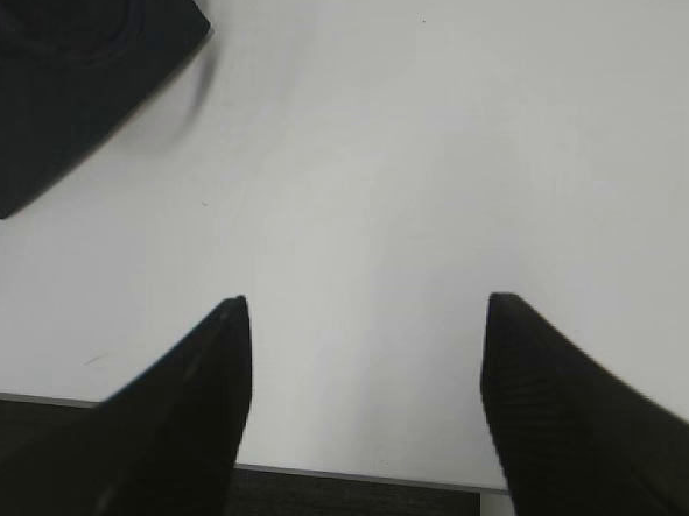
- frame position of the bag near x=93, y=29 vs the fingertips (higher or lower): Higher.
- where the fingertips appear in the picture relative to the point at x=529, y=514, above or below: Above.
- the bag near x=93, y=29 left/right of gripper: Left.
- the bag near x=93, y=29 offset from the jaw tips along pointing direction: 12.2 in.
